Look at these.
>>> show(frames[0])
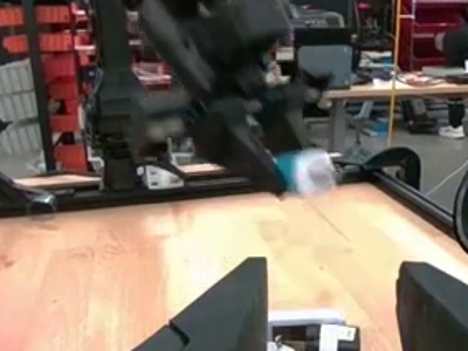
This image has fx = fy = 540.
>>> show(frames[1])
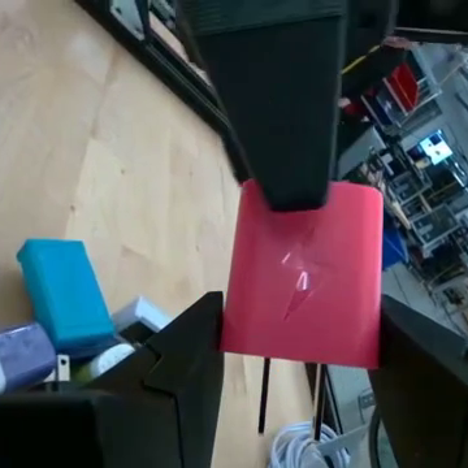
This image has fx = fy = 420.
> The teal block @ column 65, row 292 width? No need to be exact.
0.04 metres.
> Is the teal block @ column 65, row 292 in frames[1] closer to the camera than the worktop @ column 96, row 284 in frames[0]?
Yes.
